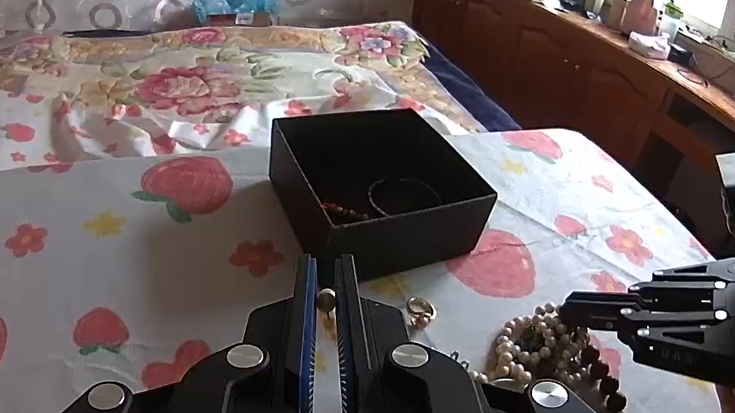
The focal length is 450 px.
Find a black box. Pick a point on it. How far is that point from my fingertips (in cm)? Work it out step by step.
Where the fingertips would meet: at (325, 273), depth ~ 13.1 cm
Black box: at (320, 156), depth ~ 37.0 cm
Ahead = object depth - fingertip depth = 37.0 - 13.1 = 23.9 cm
Right of the fingertips ~ -0.5 cm
Down from the fingertips ~ -3.5 cm
Distance = sqrt(ahead**2 + right**2 + down**2) = sqrt(23.9**2 + (-0.5)**2 + (-3.5)**2) = 24.2 cm
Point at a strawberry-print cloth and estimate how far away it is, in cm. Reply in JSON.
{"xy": [102, 284], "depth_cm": 25.9}
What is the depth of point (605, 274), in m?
0.314
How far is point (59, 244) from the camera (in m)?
0.279
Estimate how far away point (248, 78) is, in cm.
118.9
